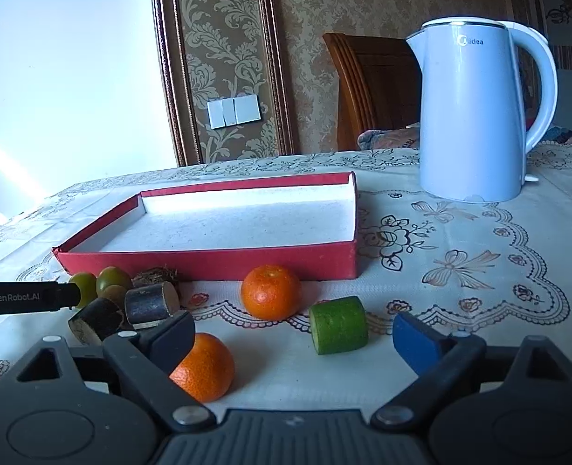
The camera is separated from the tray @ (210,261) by 28.2 cm.
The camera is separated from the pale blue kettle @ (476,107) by 34.9 cm.
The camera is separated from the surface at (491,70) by 32.4 cm.
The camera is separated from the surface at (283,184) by 44.2 cm.
